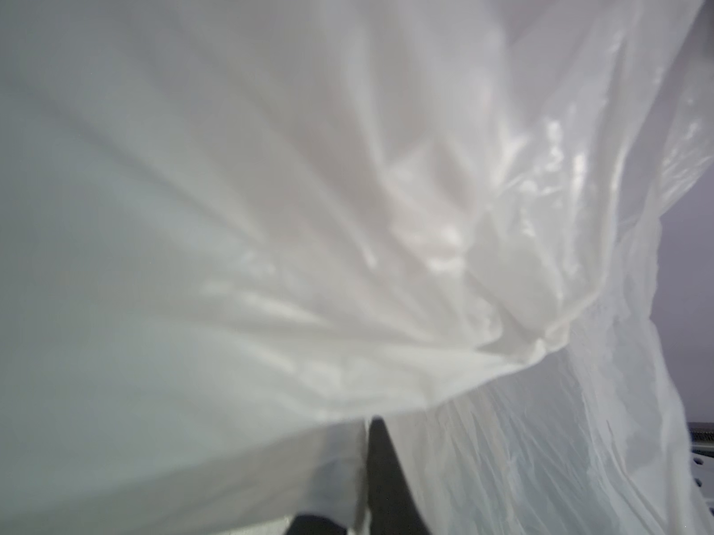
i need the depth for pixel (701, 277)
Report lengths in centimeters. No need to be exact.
about 41 centimeters
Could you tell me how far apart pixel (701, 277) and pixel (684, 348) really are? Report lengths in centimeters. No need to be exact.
about 12 centimeters
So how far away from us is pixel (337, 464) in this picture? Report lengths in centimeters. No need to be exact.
about 8 centimeters
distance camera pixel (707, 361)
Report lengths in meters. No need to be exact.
about 0.45 meters
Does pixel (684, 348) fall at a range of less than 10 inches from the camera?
no
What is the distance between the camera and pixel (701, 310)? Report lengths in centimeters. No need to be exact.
about 43 centimeters
